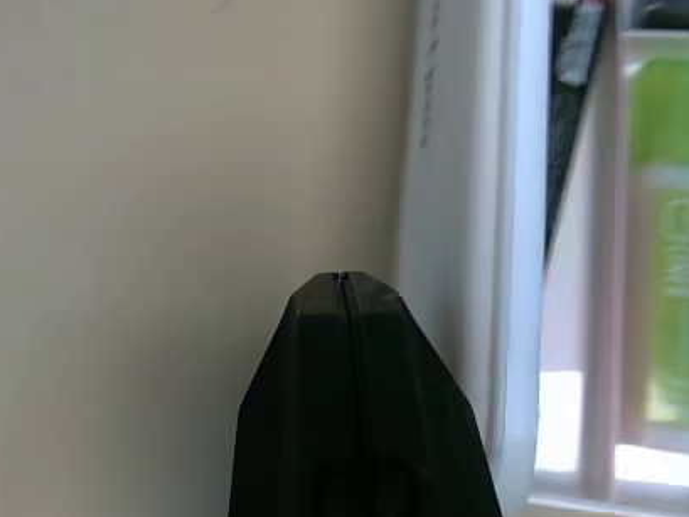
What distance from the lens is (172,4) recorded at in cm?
22.6

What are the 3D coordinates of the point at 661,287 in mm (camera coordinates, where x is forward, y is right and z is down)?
(186, 85, 8)

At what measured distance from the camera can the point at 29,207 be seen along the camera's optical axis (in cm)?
21.0

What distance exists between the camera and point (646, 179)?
0.20 metres

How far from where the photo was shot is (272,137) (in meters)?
0.21

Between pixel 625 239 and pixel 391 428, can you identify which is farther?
pixel 625 239

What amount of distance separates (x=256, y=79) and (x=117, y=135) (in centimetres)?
4.9

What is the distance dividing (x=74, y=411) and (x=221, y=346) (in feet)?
0.16

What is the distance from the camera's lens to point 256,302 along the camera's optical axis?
198 millimetres

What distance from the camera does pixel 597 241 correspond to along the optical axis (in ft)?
0.64

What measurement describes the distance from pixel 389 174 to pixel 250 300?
57 millimetres

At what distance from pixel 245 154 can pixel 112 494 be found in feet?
0.36

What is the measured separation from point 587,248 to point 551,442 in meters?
0.06

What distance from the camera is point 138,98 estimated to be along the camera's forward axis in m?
0.22

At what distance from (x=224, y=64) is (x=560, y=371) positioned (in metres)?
0.14

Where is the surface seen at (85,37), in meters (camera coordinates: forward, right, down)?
(0.225, -0.090, -0.077)

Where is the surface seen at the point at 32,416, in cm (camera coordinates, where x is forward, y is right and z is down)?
(19.3, -9.4, 4.8)

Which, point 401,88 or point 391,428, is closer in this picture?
point 391,428

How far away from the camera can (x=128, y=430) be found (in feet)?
0.62

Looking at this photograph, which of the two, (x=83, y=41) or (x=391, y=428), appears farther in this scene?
(x=83, y=41)

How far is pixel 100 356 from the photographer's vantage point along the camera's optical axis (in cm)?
19.6
